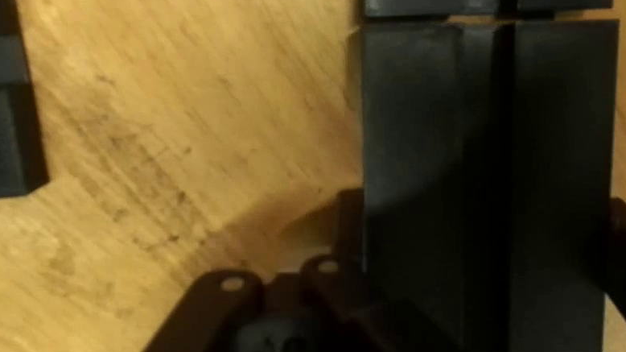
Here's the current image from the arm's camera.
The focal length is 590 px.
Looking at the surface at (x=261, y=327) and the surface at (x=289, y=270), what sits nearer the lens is the surface at (x=261, y=327).
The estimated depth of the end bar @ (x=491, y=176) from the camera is 153 mm.
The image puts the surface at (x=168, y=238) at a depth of 166 mm.
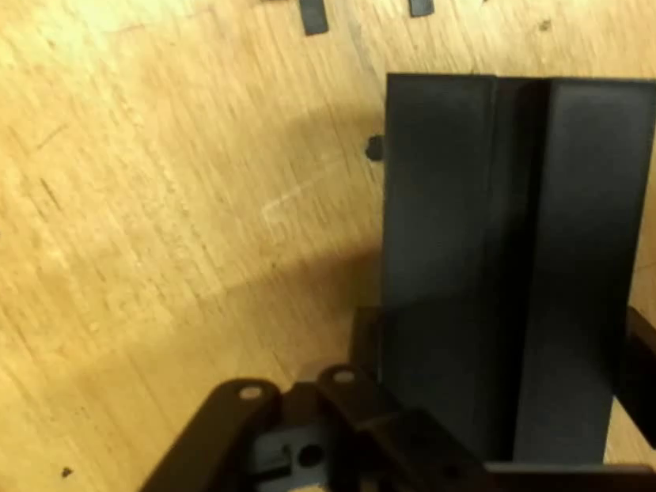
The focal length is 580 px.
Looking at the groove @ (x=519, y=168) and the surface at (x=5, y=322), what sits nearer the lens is the groove @ (x=519, y=168).
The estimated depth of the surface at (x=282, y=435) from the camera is 112 mm.
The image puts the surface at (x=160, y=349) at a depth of 218 mm.
